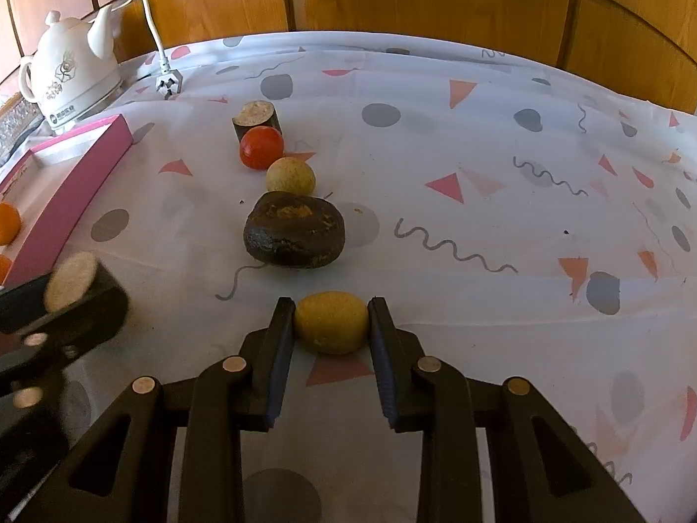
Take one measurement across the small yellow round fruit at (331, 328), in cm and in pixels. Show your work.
Actual size ~ 2.5 cm
Edge pixels: (331, 290), (331, 355)
Size in the image = 355 - 290 = 65 px
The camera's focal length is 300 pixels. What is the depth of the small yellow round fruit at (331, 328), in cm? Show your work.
Distance from the camera = focal length * actual size / size in the image = 300 * 2.5 / 65 = 11.5 cm
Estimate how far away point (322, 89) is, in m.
0.247
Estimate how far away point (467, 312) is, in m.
0.122
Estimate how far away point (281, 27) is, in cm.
35.8
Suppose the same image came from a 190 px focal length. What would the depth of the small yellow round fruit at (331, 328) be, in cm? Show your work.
Distance from the camera = focal length * actual size / size in the image = 190 * 2.5 / 65 = 7.3 cm
